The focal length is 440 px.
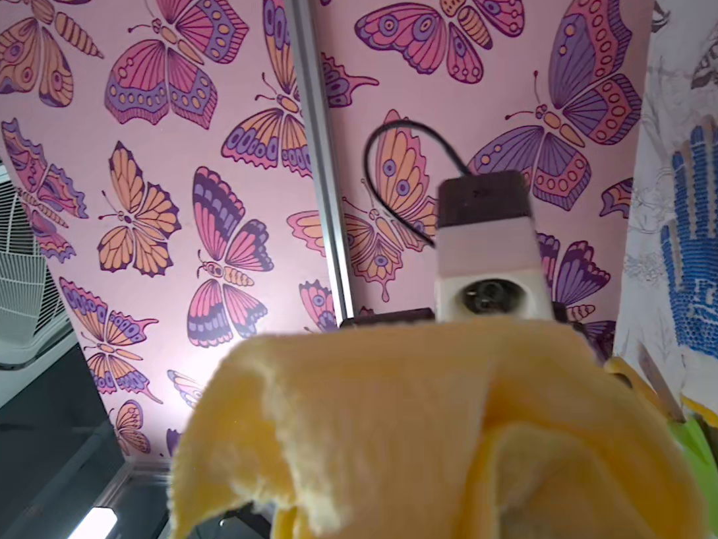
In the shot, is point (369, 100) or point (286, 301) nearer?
point (369, 100)

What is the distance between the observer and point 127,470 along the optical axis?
3.323ft

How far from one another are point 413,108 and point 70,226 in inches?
24.18

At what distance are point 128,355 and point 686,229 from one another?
3.012 feet

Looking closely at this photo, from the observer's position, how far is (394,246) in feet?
2.209

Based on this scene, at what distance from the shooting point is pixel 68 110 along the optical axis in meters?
0.697

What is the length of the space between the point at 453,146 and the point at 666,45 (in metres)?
0.259

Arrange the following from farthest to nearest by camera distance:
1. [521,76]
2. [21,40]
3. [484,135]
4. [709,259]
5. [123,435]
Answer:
[123,435] → [21,40] → [484,135] → [521,76] → [709,259]

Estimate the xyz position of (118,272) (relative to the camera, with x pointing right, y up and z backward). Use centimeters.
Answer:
(-41.9, -0.4, -81.6)

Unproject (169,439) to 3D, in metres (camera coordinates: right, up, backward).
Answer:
(-0.393, -0.331, -0.976)

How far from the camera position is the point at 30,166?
2.487 feet

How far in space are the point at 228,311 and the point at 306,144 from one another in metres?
0.324

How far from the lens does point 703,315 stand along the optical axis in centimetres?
33.6

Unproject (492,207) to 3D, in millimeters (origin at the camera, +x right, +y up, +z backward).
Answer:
(44, 19, -141)

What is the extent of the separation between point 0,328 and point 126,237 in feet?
5.380

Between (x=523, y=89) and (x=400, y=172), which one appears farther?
(x=400, y=172)

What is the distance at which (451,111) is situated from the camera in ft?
1.883

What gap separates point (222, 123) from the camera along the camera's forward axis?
0.652m

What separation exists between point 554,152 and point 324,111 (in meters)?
0.309

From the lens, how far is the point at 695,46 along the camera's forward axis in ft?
1.122

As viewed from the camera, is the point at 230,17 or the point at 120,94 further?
the point at 120,94

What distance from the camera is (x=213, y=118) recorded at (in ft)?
2.136

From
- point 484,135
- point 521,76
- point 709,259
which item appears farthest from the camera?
point 484,135
